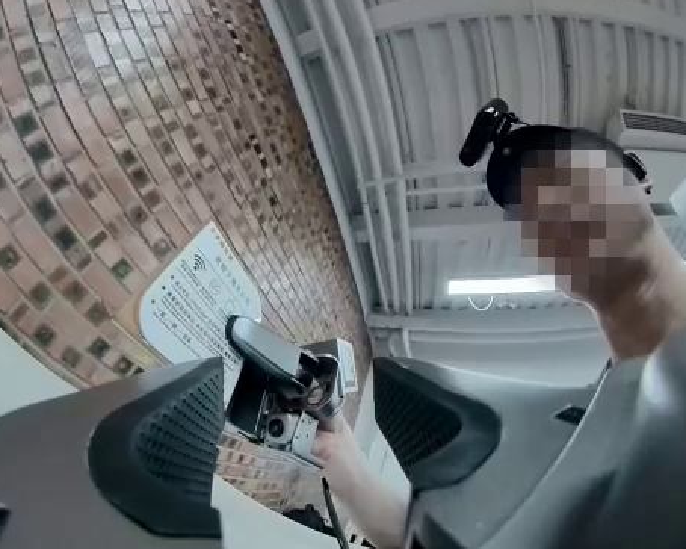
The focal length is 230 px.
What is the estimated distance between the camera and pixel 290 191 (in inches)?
44.19

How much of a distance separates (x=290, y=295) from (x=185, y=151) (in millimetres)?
830

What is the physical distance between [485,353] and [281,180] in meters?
3.219

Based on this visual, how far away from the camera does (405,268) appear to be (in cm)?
223.6

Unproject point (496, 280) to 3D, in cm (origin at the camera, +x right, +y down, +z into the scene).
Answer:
(137.2, 8.2, 193.0)

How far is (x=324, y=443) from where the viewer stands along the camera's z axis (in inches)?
9.44

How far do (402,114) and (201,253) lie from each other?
200.6 cm

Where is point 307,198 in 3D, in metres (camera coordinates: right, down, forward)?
(-0.205, -0.451, 1.300)

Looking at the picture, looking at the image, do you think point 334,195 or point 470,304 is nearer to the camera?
point 334,195

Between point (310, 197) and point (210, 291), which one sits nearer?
point (210, 291)

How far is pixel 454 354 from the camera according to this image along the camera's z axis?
9.694 feet

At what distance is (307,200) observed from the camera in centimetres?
130.1

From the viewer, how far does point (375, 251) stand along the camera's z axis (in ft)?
6.986

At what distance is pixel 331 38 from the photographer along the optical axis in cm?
96.5

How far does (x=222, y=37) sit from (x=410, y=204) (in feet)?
6.667

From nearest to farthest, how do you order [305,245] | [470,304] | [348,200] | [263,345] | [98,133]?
[263,345] → [98,133] → [305,245] → [348,200] → [470,304]

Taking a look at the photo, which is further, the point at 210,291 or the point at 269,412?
the point at 269,412

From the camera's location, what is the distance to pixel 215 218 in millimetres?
671

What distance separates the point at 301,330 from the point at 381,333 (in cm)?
196.9

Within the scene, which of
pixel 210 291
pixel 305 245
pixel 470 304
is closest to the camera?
pixel 210 291

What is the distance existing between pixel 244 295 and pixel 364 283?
8.073 ft

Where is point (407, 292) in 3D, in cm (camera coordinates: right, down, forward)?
(69.1, 20.0, 248.6)

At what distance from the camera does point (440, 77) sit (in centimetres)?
132.6
